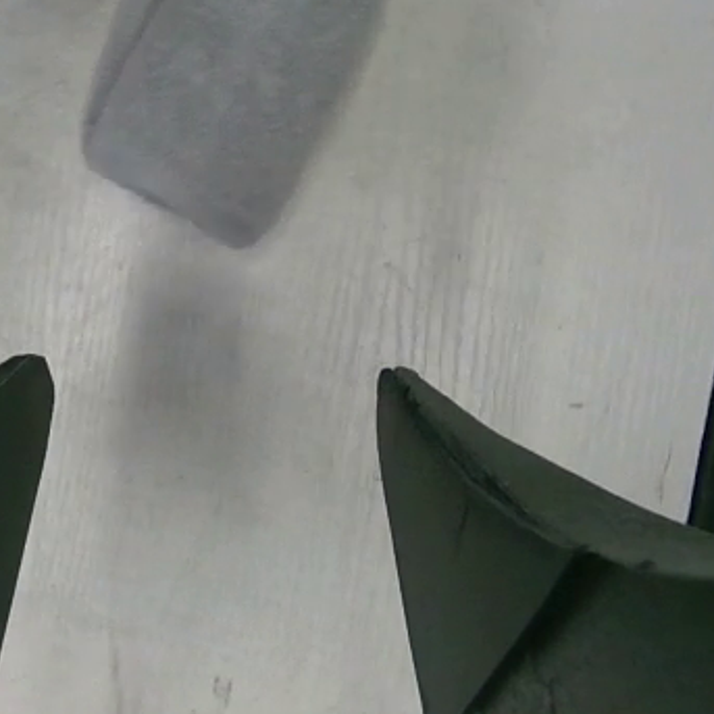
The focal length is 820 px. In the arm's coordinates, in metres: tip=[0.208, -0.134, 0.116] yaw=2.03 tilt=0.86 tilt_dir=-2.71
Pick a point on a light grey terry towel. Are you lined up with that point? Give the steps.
Light grey terry towel: at (248, 17)
Going straight down, the gripper lands at: (215, 334)
Gap right in the picture ~ 0.008 m
Gap up in the picture ~ 0.084 m
Picture right, in the arm's axes = (cos(yaw), sin(yaw)) = (cos(2.03), sin(2.03)) = (-0.443, 0.896)
Picture up, in the arm's axes = (-sin(yaw), cos(yaw)) = (-0.896, -0.443)
Move = gap right * picture right + gap up * picture up = 0.008 * (-0.443, 0.896) + 0.084 * (-0.896, -0.443) = (-0.079, -0.030) m
Target = tip + move = (0.208, -0.134) + (-0.079, -0.030) = (0.129, -0.164) m
Length of the move = sqrt((-0.079)**2 + (-0.030)**2) = 0.085 m
Lined up (within 0.02 m)? 0.085 >= 0.02, so no
